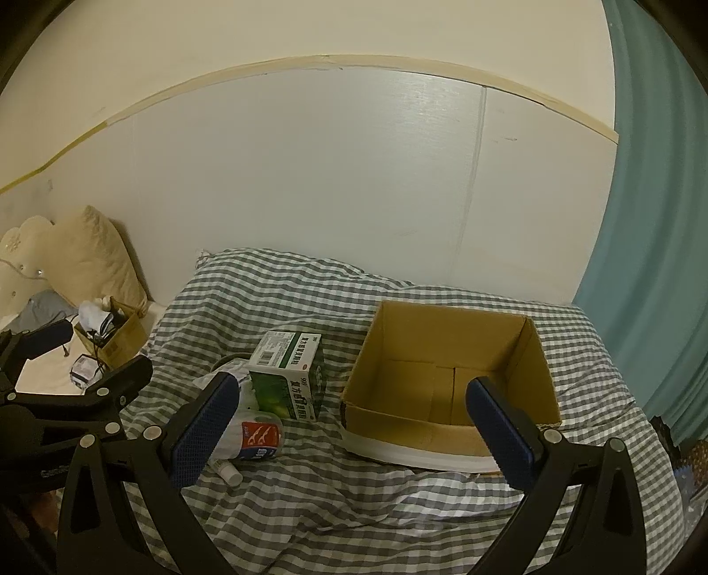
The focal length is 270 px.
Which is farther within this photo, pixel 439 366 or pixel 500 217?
pixel 500 217

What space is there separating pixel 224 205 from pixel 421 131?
1.376 ft

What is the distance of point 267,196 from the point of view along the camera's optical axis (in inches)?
19.41

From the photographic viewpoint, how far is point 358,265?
54.0 centimetres

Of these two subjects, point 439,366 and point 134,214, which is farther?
point 134,214

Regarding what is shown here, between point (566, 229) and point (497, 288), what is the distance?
0.660 feet

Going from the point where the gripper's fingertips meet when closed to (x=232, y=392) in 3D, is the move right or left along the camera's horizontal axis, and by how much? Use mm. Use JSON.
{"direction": "left", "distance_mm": 50}

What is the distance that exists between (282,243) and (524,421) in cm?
53.5

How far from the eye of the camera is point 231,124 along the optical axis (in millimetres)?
418

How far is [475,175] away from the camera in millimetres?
414

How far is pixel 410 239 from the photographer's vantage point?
1.629 feet

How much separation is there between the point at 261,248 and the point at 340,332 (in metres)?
0.242

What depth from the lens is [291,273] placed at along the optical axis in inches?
18.94

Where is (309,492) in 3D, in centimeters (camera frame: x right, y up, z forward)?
(-4.3, -19.1, 21.3)

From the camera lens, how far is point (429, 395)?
352 mm

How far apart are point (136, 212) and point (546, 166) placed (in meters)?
0.976

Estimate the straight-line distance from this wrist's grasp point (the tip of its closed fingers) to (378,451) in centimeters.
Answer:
16.9

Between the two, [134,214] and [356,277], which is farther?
[134,214]

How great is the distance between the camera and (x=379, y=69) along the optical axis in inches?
13.35

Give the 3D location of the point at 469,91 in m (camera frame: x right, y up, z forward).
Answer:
(0.194, 0.344, 0.333)

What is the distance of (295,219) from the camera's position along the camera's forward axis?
0.511 m

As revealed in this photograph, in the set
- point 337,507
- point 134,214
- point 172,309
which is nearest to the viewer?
point 337,507

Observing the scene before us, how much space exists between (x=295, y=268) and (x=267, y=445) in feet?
1.041

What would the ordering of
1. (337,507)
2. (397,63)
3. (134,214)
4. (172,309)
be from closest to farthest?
(337,507)
(397,63)
(172,309)
(134,214)

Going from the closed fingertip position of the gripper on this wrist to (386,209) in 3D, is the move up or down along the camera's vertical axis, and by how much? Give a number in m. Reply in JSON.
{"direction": "up", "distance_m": 0.193}

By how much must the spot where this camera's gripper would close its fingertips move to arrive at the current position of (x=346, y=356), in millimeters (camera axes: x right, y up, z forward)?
(-13, -59, 294)

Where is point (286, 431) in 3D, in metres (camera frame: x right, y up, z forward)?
(-0.086, -0.172, 0.307)
